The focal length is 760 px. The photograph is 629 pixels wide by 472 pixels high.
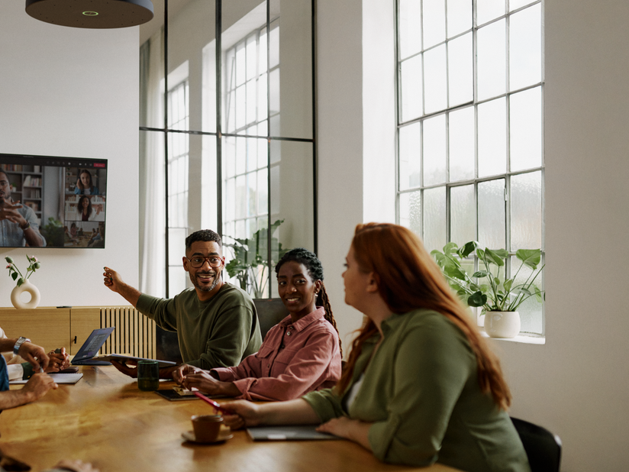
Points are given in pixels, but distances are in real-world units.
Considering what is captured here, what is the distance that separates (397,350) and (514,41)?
148 inches

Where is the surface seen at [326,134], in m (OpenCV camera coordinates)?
(0.11, -0.93, 6.97)

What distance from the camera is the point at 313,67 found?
7.14m

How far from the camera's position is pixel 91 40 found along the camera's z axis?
6092mm

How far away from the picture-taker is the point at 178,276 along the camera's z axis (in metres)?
6.88

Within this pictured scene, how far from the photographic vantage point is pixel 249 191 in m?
7.06

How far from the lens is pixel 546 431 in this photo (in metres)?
1.88

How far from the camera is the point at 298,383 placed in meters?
2.66

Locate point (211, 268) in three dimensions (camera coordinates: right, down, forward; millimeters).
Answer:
(-468, 146, 3436)

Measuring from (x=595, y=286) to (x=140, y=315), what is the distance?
3373 mm

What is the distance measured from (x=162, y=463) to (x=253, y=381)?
3.28 feet

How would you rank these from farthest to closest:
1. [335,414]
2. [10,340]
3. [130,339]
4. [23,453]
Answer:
[130,339] > [10,340] > [335,414] > [23,453]

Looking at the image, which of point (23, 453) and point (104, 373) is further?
point (104, 373)

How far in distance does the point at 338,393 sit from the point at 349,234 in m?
4.39

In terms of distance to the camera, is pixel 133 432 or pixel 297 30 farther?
pixel 297 30

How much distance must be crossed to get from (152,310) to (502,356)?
7.10 ft

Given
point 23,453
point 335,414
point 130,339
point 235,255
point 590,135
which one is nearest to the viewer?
point 23,453

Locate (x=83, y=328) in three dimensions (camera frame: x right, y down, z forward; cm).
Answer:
(-173, 69, 571)

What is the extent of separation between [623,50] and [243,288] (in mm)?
4057

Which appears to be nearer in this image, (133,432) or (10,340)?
(133,432)

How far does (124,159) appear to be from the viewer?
6128mm

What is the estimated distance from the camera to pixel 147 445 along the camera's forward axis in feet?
6.13

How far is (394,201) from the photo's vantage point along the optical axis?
6.44 meters
